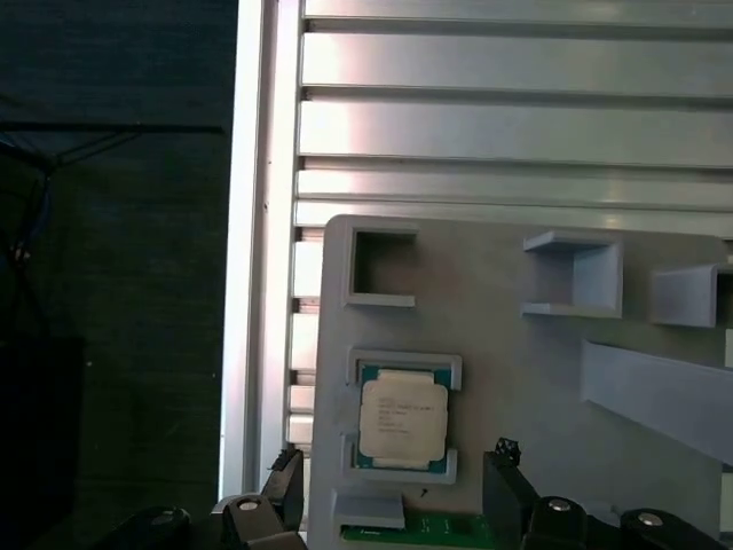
<question>Say how far the cpu at column 401, row 419 is from the spot at column 607, row 28.</question>
<answer>about 24.4cm</answer>
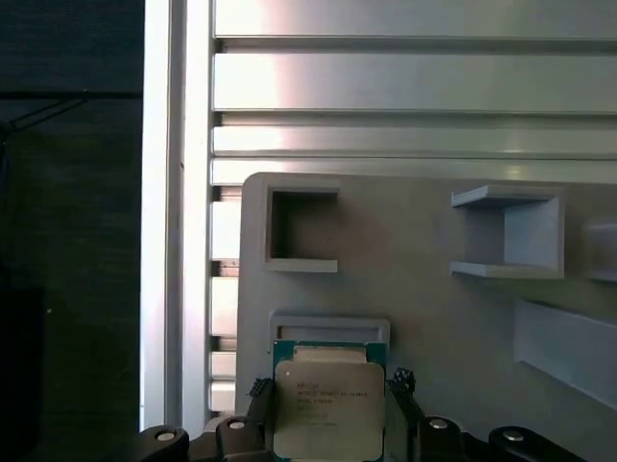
<question>Say how far the cpu at column 328, row 406 is from the spot at column 320, row 173.</question>
<answer>about 11.5cm</answer>
